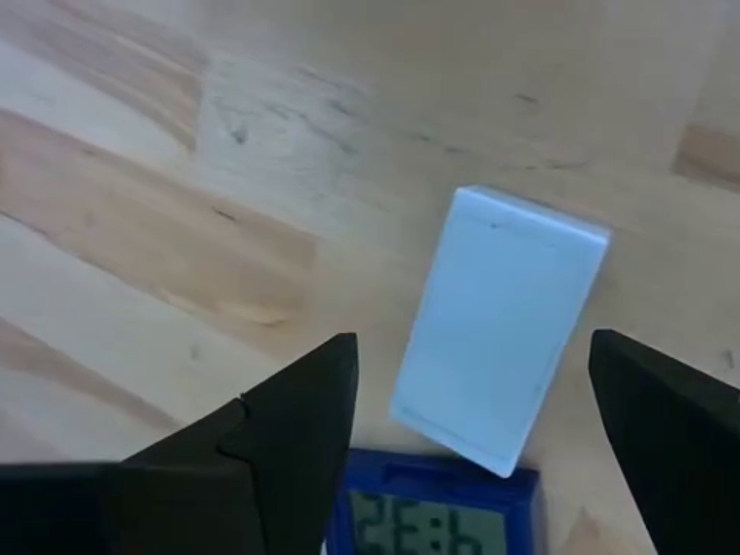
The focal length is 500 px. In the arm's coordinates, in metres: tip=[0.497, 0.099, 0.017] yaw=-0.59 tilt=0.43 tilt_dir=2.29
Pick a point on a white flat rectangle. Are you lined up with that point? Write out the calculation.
White flat rectangle: at (498, 327)
Where the gripper would land: (496, 352)
Gap right in the picture ≈ 0.001 m
Gap up in the picture ≈ 0.006 m
Picture right, in the arm's axes = (cos(yaw), sin(yaw)) = (cos(-0.59), sin(-0.59)) = (0.831, -0.556)
Picture up, in the arm's axes = (-sin(yaw), cos(yaw)) = (0.556, 0.831)
Move = gap right * picture right + gap up * picture up = 0.001 * (0.831, -0.556) + 0.006 * (0.556, 0.831) = (0.004, 0.004) m
New position = tip + move = (0.497, 0.099) + (0.004, 0.004) = (0.501, 0.103) m
Distance to move = sqrt(0.004^2 + 0.004^2) = 0.006 m
Lined up (within 0.02 m)? 0.006 < 0.02, so yes
